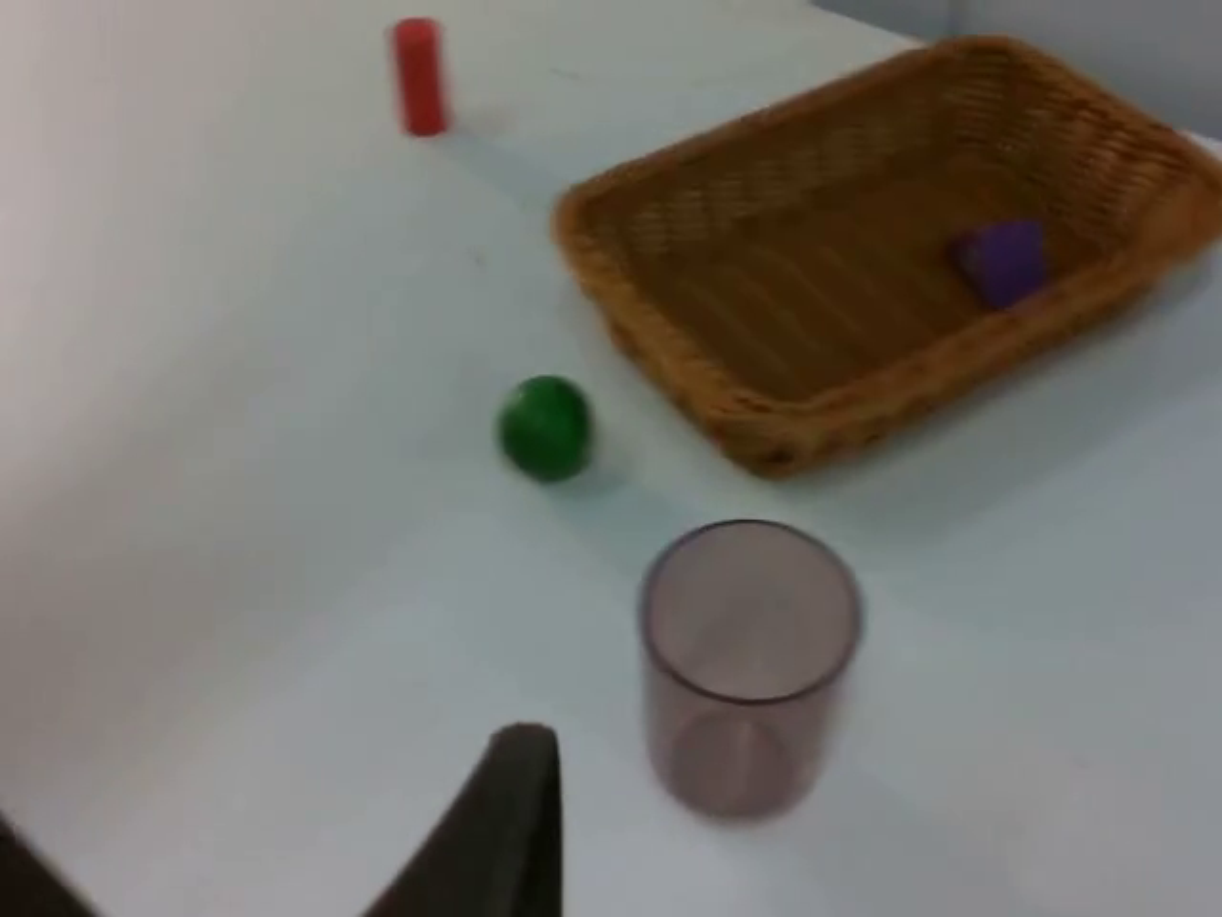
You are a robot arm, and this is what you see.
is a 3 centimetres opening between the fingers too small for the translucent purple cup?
Yep

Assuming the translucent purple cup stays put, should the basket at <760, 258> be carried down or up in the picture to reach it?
Down

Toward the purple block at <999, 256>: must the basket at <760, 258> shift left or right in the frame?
Right

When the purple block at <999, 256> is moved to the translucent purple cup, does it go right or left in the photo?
Left

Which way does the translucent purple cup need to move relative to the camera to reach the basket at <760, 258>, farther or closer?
Farther

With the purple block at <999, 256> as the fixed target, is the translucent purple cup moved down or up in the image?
Up

